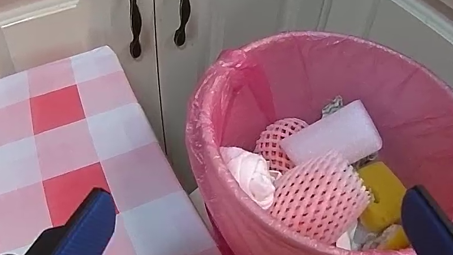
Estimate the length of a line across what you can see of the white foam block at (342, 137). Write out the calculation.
Real size ≈ 8.6 cm
Endpoints: (293, 163), (373, 122)
Size in pixels = √((373 - 293)² + (163 - 122)²) = 90 px
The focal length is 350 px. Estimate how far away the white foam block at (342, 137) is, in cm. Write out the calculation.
Depth = focal length · real size / size in pixels = 350 · 8.6 / 90 = 33.4 cm
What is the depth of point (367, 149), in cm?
31.7
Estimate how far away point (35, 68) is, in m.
0.35
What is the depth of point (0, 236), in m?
0.20
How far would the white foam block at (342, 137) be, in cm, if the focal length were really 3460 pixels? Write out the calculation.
Depth = focal length · real size / size in pixels = 3460 · 8.6 / 90 = 330.6 cm
